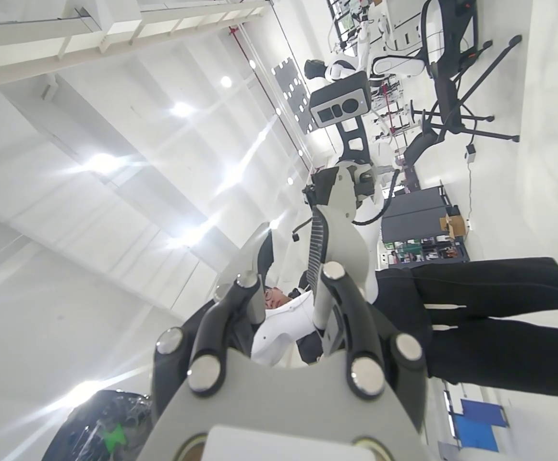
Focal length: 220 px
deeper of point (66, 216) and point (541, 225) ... Point (66, 216).
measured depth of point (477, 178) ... 2.55 meters.
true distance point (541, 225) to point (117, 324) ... 4.33 meters.
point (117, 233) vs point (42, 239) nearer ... Point (42, 239).
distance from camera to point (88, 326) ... 3.11 meters.
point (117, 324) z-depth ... 3.34 meters.
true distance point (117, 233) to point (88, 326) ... 1.33 meters.
